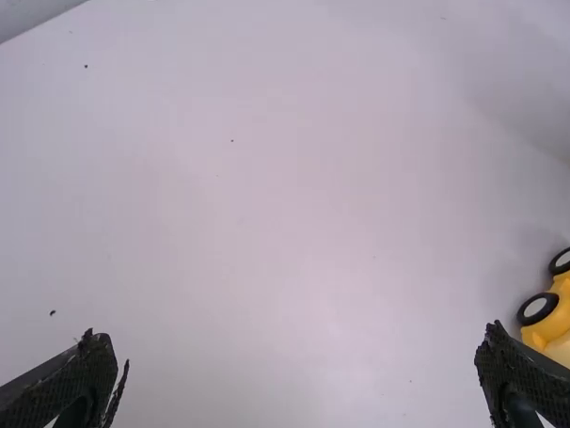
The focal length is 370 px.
Please determine how far apart pixel (181, 406) and pixel (197, 345) are. (Unit: mm) No need to be exact.
32

Please determine how far apart pixel (61, 340) and pixel (325, 223) are. (Unit: mm) No need to be exact.
168

Please determine how far apart pixel (544, 379) and pixel (0, 165) are. (Unit: mm) No need to be exact.
286

